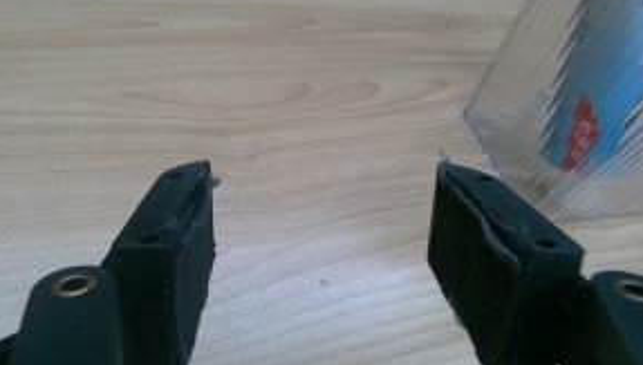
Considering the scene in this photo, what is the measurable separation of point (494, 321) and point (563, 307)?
10mm

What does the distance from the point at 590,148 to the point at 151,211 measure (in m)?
0.194

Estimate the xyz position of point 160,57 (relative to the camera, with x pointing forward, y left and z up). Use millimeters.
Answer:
(255, 88, 68)

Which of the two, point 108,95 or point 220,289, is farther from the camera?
point 108,95

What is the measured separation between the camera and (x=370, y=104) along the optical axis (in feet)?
0.903

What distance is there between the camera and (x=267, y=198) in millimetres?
218

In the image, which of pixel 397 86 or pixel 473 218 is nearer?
pixel 473 218

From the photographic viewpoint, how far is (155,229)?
73 millimetres

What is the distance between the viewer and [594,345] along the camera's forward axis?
66mm

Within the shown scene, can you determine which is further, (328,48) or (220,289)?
(328,48)

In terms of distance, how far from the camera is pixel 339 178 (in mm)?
236

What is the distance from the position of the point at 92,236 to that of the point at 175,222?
127mm

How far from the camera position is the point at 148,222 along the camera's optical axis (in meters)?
0.075

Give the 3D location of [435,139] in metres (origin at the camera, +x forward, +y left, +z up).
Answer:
(0.271, -0.061, 0.023)

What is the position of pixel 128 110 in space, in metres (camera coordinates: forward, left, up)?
(0.227, 0.093, 0.035)

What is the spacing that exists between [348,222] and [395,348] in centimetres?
5.7

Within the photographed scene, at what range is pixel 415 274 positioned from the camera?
0.214 metres

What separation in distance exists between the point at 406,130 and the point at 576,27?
9.1cm

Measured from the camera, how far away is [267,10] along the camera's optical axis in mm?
306

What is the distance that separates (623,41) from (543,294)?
157 mm

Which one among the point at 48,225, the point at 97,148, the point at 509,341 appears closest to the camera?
the point at 509,341

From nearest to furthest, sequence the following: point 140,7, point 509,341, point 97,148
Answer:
point 509,341 → point 97,148 → point 140,7

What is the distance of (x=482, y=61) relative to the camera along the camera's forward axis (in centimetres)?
33.0
